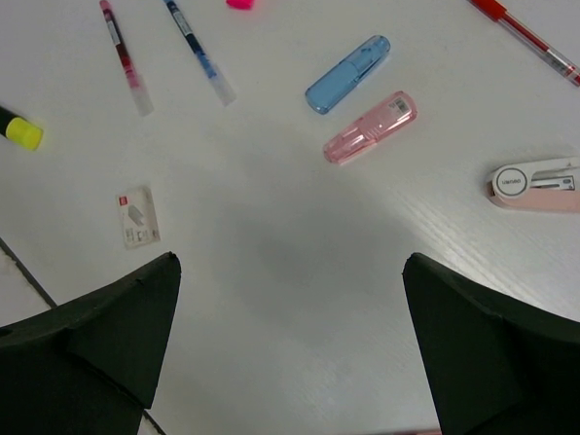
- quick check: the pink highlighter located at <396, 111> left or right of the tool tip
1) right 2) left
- 1
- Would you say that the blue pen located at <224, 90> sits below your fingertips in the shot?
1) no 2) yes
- 1
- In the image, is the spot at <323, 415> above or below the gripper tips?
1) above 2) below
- 2
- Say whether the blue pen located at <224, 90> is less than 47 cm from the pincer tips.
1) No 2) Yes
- 2
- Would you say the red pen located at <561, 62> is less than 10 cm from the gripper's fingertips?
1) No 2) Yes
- 1
